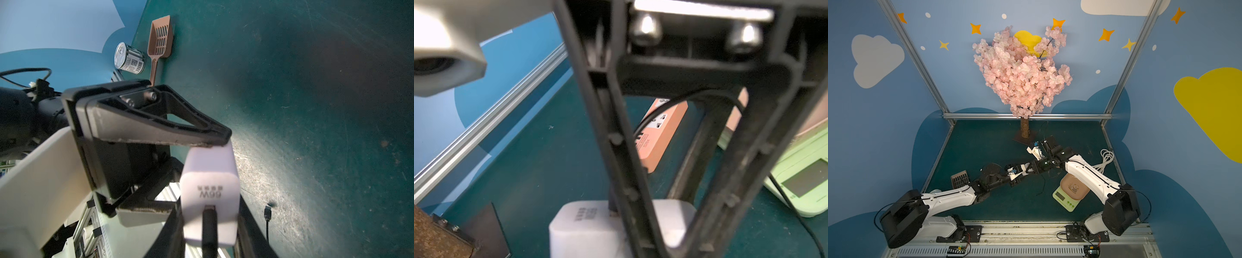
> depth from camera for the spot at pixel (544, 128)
0.544m
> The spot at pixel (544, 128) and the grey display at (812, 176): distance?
0.488m
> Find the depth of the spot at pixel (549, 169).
0.427m
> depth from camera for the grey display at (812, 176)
0.234m
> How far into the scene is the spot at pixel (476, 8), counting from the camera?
0.066m
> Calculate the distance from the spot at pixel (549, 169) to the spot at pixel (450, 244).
0.166m
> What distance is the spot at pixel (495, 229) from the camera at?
0.367m
